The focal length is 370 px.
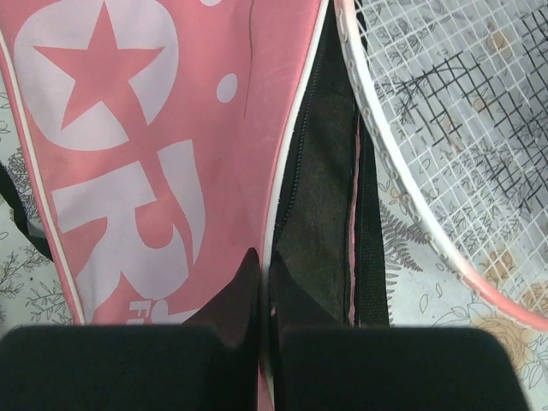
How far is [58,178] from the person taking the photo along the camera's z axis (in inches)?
8.70

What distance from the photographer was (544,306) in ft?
0.803

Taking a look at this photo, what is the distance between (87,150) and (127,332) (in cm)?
21.8

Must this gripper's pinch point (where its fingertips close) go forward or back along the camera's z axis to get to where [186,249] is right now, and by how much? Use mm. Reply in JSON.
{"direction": "forward", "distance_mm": 57}

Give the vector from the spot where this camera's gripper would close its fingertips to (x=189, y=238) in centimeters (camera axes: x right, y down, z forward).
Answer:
(-4.4, -0.2, 5.6)

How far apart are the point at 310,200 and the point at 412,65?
111 mm

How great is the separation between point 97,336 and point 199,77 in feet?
0.630

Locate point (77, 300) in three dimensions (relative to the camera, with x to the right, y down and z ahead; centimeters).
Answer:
(-11.9, 5.7, 22.0)

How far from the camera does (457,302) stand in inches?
9.62

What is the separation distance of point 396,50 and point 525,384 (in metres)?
0.239

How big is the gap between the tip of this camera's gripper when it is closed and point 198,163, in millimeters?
80

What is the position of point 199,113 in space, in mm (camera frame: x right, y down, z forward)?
(-41, -51, 203)

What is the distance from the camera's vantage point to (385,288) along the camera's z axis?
0.242m

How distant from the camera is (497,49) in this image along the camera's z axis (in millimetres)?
240

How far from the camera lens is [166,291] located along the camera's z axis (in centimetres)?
20.9

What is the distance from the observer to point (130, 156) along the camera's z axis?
0.727 feet

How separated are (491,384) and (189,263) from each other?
0.608 feet

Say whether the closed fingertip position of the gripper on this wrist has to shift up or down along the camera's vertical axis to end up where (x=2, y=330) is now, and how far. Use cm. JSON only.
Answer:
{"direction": "down", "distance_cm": 6.3}

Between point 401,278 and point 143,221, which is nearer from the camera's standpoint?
point 143,221

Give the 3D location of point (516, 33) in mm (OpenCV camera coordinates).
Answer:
(159, -112, 240)

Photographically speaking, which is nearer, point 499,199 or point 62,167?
point 62,167

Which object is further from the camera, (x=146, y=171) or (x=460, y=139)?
(x=460, y=139)

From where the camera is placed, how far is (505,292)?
9.62 inches

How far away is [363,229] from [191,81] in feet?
0.452

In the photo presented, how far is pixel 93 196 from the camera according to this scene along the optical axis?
22.1cm
